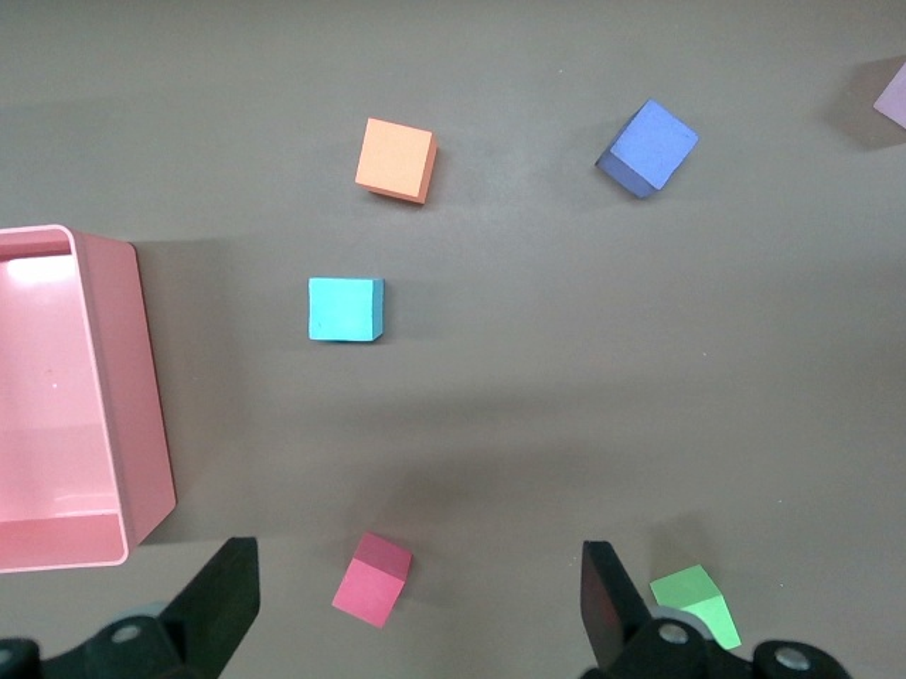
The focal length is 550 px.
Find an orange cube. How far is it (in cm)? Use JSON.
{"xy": [398, 152], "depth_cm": 50.2}
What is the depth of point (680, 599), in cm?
56.8
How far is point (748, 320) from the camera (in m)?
0.571
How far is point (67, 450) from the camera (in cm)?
60.5
